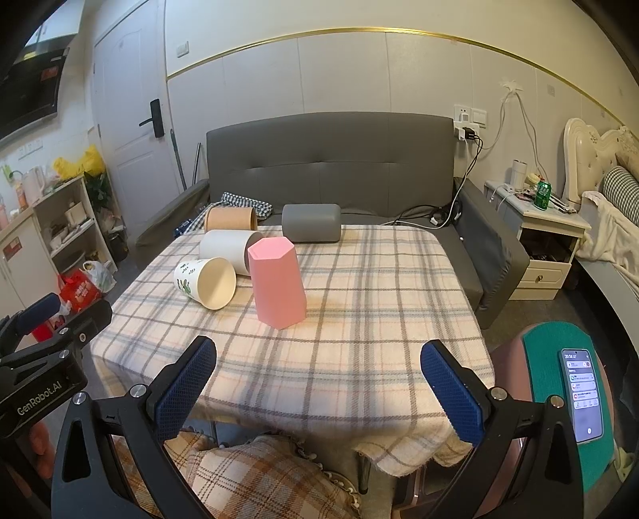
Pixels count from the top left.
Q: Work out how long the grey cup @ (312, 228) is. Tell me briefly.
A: close to 104 mm
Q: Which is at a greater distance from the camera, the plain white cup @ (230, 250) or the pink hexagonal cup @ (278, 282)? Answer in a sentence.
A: It's the plain white cup.
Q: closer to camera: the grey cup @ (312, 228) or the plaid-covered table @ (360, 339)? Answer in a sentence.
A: The plaid-covered table is nearer the lens.
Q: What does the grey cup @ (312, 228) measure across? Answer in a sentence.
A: I'd say 70 mm.
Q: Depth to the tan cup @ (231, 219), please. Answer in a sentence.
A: It's roughly 419 mm from the lens.
